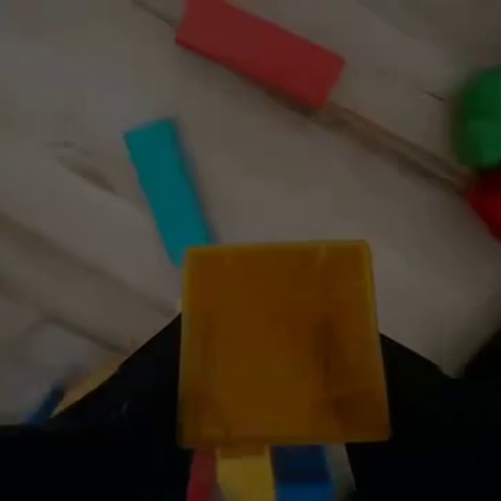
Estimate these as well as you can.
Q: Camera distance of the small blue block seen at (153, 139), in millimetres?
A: 224mm
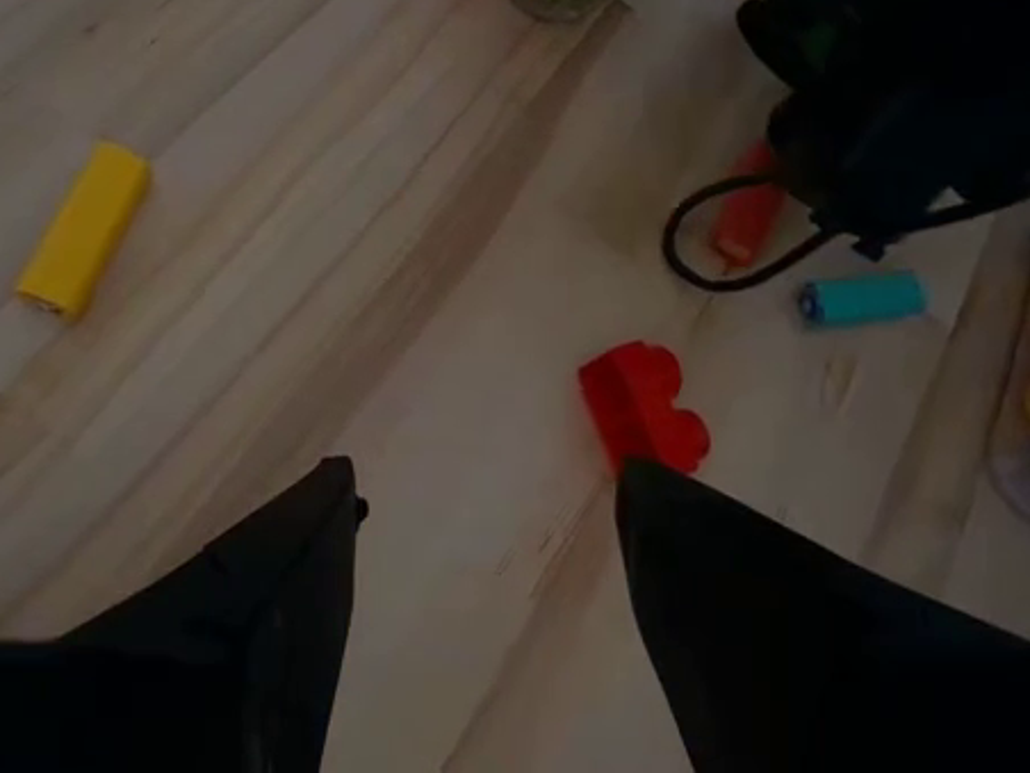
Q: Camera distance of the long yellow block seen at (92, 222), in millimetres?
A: 304mm
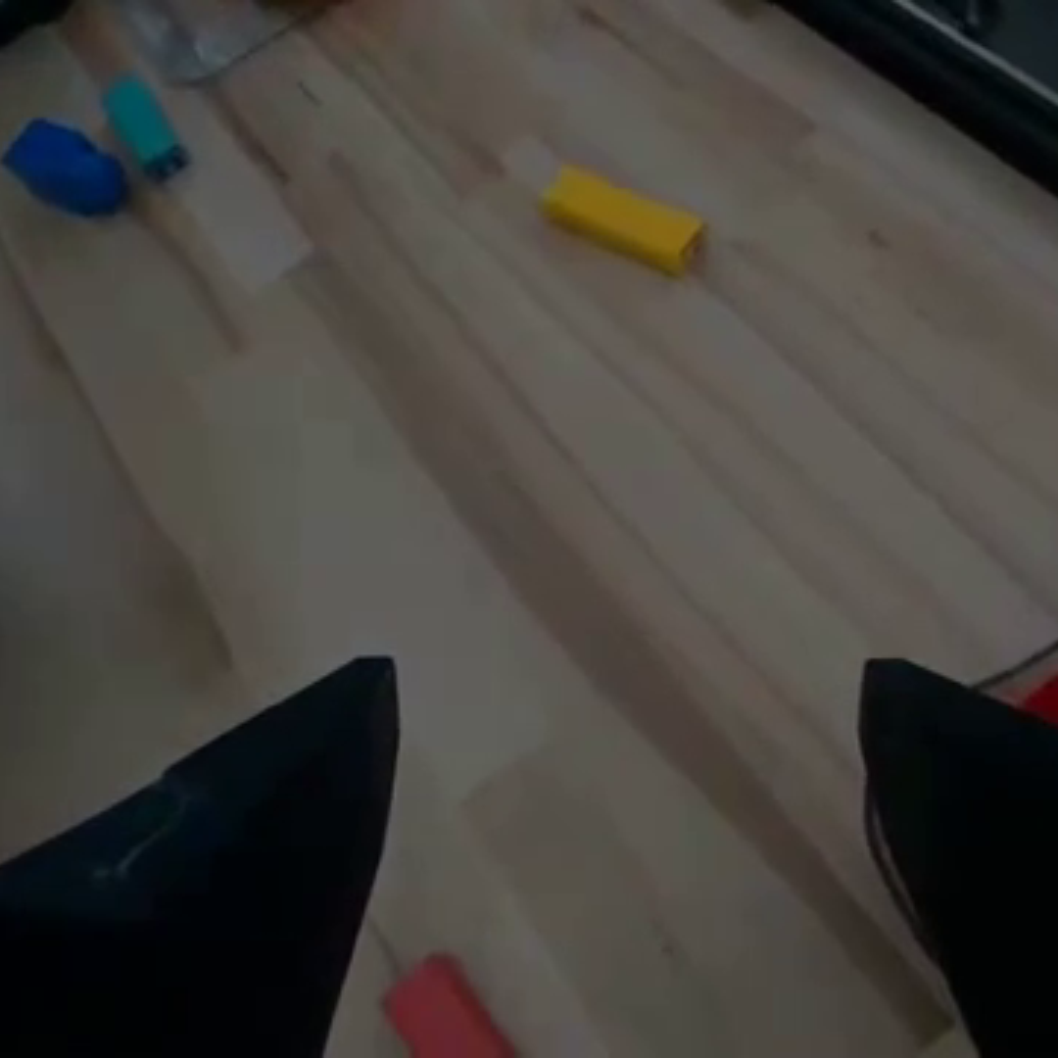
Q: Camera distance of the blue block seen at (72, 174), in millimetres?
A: 503mm
